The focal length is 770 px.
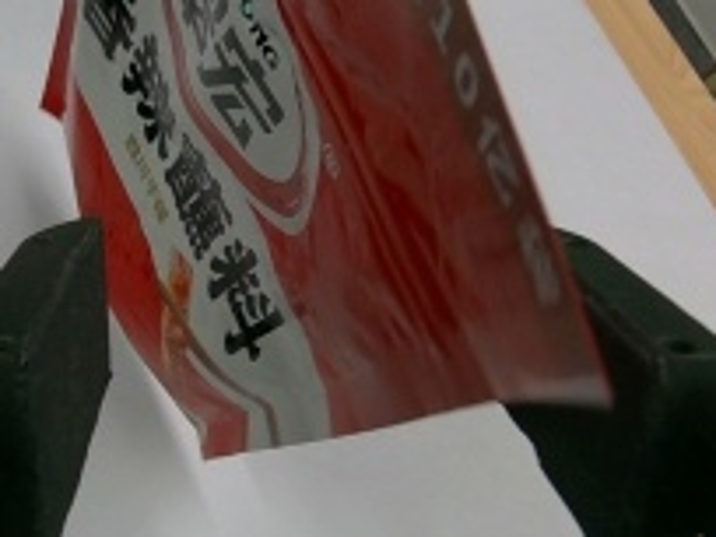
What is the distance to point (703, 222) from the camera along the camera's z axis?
45.7 cm

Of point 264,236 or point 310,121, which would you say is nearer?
point 310,121

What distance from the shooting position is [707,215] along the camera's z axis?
0.460 m

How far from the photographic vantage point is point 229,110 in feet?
0.415

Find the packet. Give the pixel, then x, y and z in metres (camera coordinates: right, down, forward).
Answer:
(286, 156), at (-0.010, -0.016, 0.105)

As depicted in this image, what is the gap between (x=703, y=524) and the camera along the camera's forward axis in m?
0.083

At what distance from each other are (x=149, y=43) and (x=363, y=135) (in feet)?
0.299

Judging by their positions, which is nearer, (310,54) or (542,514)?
(310,54)

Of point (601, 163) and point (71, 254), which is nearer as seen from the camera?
point (71, 254)

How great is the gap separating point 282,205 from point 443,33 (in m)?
0.045

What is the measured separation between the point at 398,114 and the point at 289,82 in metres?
0.022

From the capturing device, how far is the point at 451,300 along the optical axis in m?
0.083

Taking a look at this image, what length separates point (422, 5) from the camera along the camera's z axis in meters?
0.075

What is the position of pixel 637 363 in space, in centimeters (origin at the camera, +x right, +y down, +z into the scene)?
(2.7, 0.9, 8.0)

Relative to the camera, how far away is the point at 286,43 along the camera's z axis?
0.310ft

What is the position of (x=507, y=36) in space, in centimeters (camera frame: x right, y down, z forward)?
(8.6, -13.6, 45.8)

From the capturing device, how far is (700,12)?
152.3cm

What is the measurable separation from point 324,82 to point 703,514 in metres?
0.060
